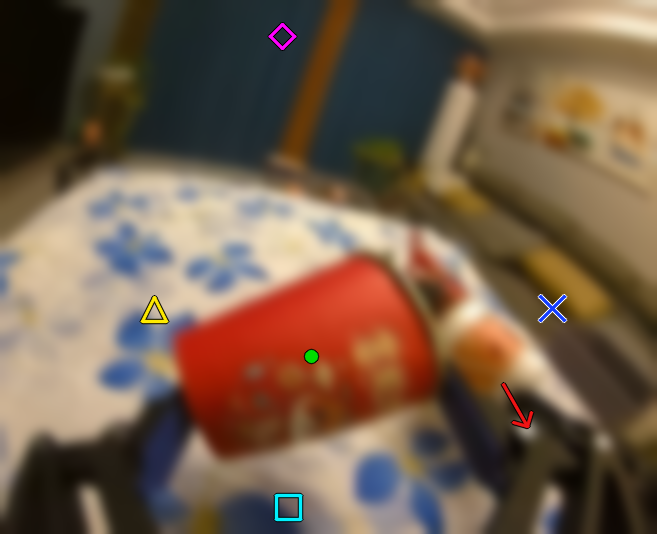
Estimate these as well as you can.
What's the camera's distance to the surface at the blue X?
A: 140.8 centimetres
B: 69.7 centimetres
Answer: A
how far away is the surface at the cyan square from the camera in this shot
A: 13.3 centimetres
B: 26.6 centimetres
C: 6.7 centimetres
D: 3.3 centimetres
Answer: A
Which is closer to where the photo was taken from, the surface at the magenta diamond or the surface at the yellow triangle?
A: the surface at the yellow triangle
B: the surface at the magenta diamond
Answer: A
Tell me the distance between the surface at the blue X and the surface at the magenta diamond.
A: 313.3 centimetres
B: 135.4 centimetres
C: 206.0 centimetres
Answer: A
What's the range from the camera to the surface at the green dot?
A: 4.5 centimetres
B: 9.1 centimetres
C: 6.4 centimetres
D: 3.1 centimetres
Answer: B
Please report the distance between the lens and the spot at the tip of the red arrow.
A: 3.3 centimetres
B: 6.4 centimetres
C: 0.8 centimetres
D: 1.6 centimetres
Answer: B
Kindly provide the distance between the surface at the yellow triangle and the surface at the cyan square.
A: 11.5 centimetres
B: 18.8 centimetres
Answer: B
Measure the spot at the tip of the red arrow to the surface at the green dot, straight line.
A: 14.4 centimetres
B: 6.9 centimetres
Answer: B
